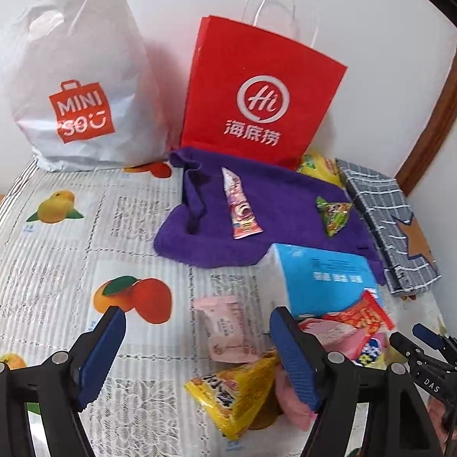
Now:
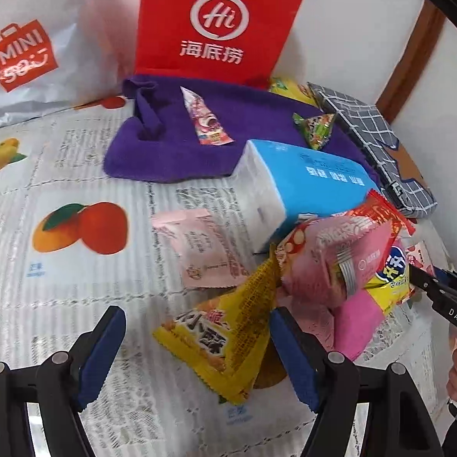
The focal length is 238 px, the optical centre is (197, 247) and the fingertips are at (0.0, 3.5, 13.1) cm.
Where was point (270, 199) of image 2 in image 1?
[281, 298]
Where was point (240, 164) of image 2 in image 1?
[264, 261]
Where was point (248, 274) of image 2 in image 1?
[256, 353]
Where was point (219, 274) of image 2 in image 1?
[235, 352]
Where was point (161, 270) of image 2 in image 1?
[194, 340]
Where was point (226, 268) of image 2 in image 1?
[241, 348]
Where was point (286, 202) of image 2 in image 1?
[292, 303]
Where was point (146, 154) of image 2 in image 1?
[190, 245]
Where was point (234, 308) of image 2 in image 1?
[242, 379]
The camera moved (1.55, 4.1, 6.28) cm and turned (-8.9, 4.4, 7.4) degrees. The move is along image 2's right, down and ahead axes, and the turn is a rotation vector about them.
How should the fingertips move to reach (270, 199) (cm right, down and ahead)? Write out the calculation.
Match in image 1: (281, 298)
Lens distortion: too large to triangulate
Depth by eye ≈ 16.3 cm
Right of the camera ≈ 5.3 cm
Down from the camera ≈ -3.5 cm
From the fingertips = (right, down, depth) - fingertips = (5.3, -3.5, 16.3) - (0.0, 3.5, 13.1) = (5.3, -7.0, 3.2) cm
Between the fingers? no
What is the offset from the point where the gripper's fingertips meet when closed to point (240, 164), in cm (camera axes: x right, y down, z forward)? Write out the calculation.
Match in image 1: (264, 261)
Lens distortion: too large to triangulate
Depth by eye ≈ 20.6 cm
Right of the camera ≈ 4.0 cm
Down from the camera ≈ -7.6 cm
From the fingertips = (right, down, depth) - fingertips = (4.0, -7.6, 20.6) - (0.0, 3.5, 13.1) = (4.0, -11.1, 7.5) cm
Between the fingers? no
